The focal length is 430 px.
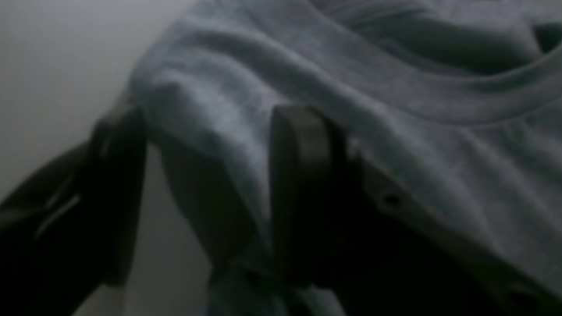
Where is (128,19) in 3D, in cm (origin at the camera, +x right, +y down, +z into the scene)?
(-6.1, -5.5, 16.1)

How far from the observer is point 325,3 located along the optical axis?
0.572 feet

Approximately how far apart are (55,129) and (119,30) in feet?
0.152

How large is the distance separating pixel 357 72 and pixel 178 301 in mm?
110

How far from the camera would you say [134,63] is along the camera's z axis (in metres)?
0.160

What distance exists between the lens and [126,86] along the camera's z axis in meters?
0.158

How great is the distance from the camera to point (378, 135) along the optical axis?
160 millimetres

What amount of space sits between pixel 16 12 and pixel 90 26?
0.087ft

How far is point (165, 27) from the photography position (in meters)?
0.167

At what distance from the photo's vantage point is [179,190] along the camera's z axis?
0.156 meters

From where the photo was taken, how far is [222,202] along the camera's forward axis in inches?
6.22

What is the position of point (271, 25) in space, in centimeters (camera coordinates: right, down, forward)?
(-0.4, -5.1, 16.2)

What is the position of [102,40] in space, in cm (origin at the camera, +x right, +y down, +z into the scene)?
(-6.9, -4.6, 15.5)

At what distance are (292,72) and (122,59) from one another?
0.066m

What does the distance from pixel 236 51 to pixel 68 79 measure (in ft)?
0.208

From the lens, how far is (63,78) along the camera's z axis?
14.7 centimetres

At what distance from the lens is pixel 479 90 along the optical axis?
185 millimetres
